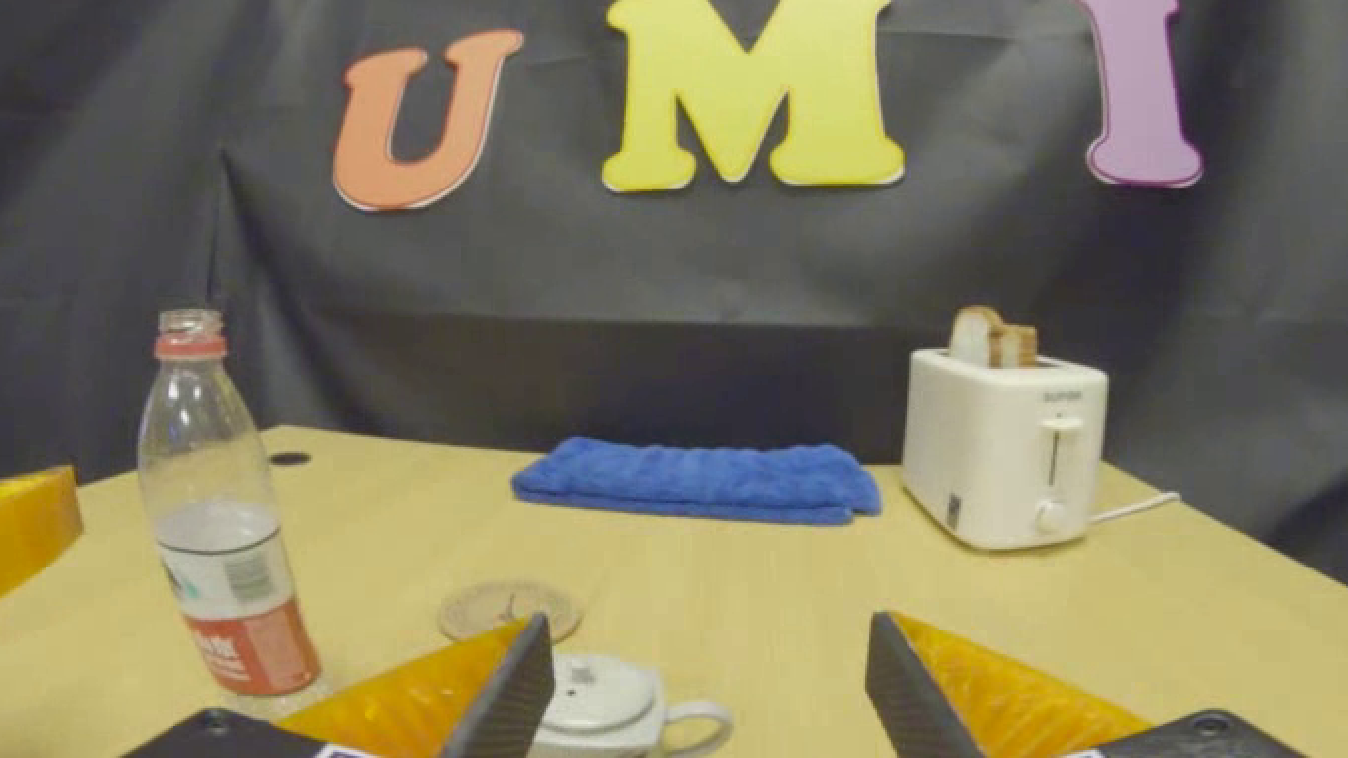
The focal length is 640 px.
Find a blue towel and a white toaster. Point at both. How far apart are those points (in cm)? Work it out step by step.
Blue towel: at (800, 483), depth ≈ 64.3 cm
White toaster: at (1004, 429), depth ≈ 46.2 cm
Offset in the image plane ≈ 16.5 cm
Depth offset = 64.3 - 46.2 = 18.1 cm
Straight-line distance = √(offset in the image plane² + depth offset²) = √(16.5² + 18.1²) = 24.5 cm
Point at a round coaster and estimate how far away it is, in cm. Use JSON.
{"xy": [499, 603], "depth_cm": 38.5}
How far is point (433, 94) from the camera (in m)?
0.84
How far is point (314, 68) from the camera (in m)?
0.89
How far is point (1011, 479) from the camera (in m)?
0.46
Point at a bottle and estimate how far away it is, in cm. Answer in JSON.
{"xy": [206, 469], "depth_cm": 19.2}
